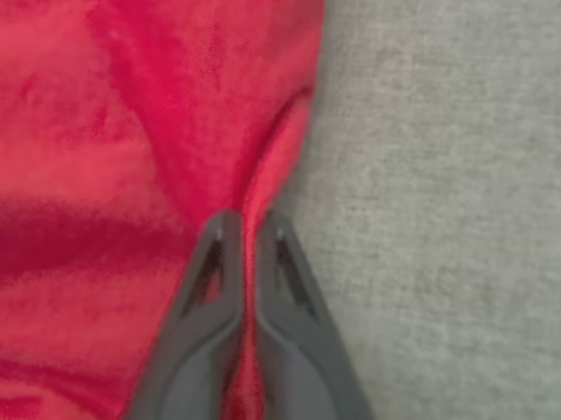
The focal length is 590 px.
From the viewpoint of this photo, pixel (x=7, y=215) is 8.6 cm away.
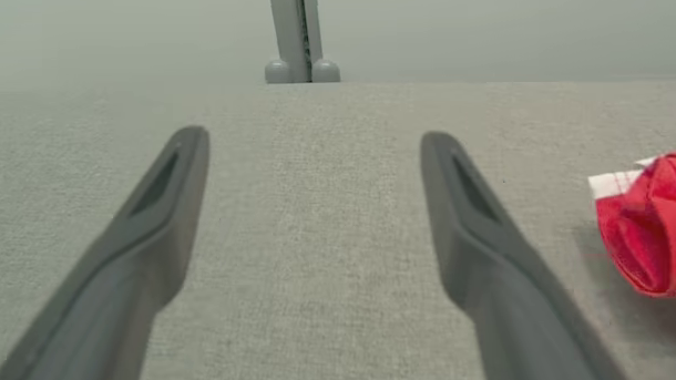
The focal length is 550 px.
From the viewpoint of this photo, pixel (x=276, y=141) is 38.1 cm away.
